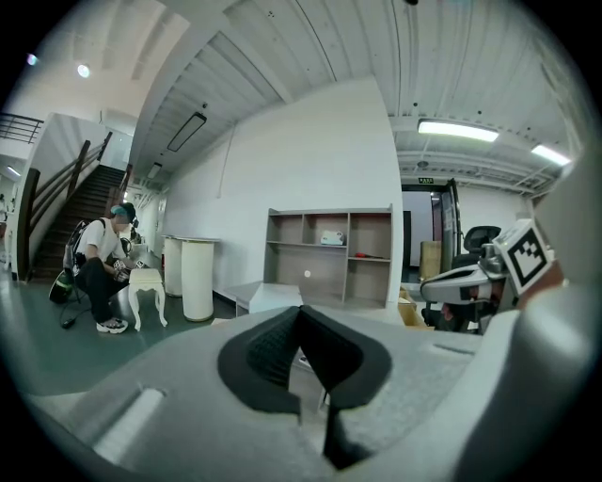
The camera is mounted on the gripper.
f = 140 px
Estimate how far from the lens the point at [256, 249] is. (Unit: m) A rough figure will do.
1.31

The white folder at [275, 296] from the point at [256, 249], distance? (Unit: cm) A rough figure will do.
71

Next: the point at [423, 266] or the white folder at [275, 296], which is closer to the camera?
white folder at [275, 296]

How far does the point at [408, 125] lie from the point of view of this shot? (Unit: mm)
1383

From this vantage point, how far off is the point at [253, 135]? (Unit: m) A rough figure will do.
1.50

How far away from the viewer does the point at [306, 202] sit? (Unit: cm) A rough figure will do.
112

